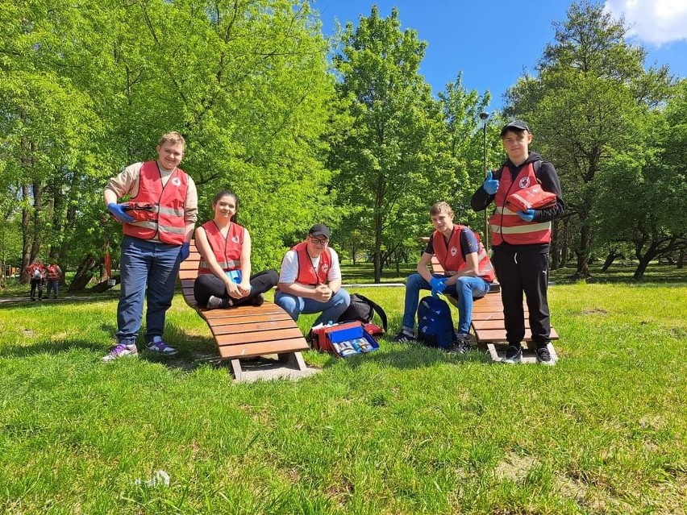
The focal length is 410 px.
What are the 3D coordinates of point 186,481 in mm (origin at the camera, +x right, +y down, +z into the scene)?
(-726, 1037, 1898)

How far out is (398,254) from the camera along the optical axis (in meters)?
30.5

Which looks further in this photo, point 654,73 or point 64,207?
point 654,73

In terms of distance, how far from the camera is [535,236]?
3926mm

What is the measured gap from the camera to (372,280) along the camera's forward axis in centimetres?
2198

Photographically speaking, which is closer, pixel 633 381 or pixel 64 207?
pixel 633 381

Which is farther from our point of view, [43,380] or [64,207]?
[64,207]

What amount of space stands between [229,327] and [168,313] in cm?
377

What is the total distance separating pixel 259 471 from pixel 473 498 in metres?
1.02

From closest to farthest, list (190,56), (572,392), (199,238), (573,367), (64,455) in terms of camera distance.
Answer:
(64,455), (572,392), (573,367), (199,238), (190,56)

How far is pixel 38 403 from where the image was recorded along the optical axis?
9.10 ft

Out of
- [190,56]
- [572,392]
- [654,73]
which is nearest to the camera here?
[572,392]

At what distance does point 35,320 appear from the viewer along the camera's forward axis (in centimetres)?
632

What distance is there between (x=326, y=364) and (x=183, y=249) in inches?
79.4

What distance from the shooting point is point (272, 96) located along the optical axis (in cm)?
1160

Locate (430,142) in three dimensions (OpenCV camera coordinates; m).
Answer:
(4.29, -5.70, 20.30)

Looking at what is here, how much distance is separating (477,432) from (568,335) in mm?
3512

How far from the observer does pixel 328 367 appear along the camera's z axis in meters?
3.91

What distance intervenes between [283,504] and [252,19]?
536 inches

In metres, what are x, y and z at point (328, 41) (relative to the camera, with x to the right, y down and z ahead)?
(-0.49, -7.16, 13.60)

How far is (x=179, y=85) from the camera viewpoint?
1050 cm

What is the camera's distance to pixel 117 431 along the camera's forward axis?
2355 millimetres

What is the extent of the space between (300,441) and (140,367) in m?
2.08
